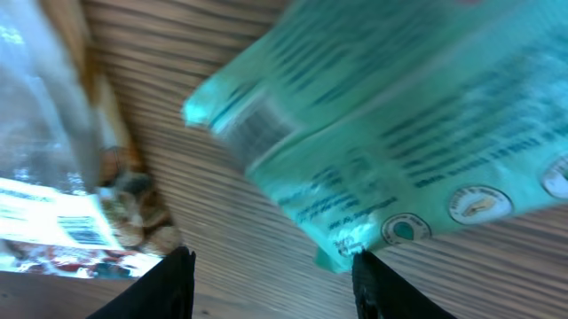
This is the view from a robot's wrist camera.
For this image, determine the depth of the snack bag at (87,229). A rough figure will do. 5 inches
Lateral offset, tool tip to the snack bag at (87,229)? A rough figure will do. 3 inches left
